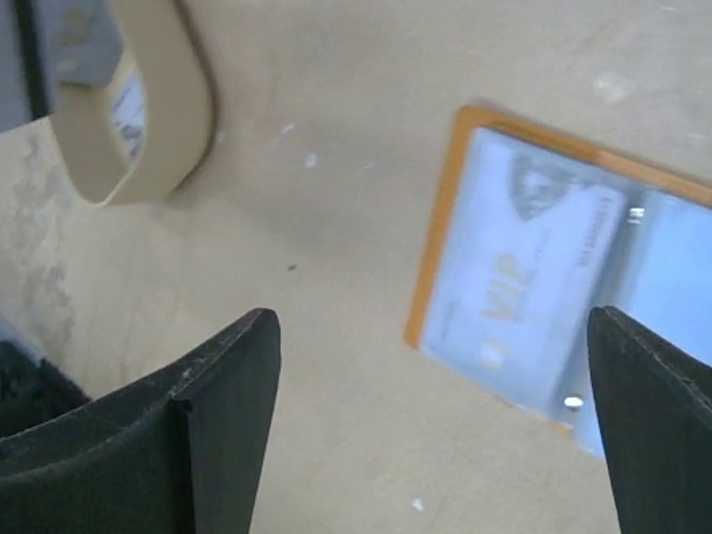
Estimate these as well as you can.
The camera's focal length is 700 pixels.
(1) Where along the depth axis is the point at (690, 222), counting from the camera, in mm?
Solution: 201 mm
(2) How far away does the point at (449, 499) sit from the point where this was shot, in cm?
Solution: 29.9 cm
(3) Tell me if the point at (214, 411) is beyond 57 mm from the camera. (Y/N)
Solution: Y
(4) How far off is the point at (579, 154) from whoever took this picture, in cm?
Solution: 23.2 cm
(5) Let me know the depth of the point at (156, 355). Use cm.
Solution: 45.7 cm
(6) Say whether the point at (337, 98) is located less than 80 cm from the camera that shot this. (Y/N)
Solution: Y
